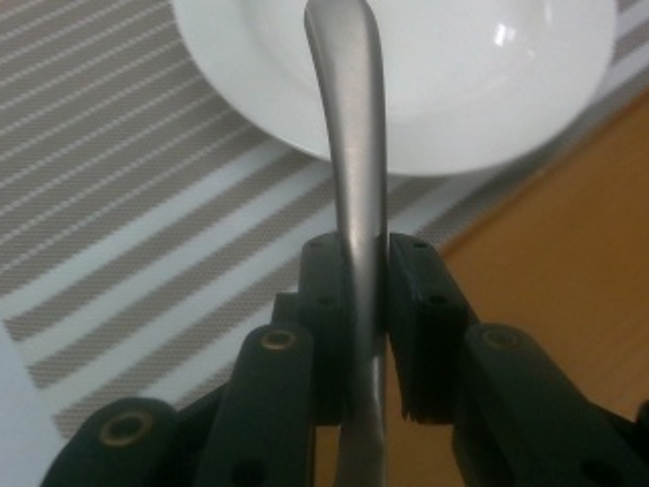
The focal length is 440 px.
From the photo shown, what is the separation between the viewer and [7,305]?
184 millimetres

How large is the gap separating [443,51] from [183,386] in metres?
0.20

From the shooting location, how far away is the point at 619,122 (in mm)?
222

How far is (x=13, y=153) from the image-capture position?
0.673 feet

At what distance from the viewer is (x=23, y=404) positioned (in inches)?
6.82

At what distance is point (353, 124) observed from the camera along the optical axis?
9.5 cm

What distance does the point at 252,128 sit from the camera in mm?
217

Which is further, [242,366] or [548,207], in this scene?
[548,207]

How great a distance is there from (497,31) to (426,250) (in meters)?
0.19

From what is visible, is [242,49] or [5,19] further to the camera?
[5,19]

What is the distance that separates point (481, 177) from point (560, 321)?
0.249ft

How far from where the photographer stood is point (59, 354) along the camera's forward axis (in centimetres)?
18.0

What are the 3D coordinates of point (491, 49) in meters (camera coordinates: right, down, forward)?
(0.086, -0.100, 0.226)

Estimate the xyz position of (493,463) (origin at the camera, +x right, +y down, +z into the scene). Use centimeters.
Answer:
(2.4, 3.1, 6.2)

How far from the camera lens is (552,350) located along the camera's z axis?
0.19 metres

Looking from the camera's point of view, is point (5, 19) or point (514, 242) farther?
point (5, 19)

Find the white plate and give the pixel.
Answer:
[461, 82]

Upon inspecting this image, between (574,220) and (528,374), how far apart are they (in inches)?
6.90
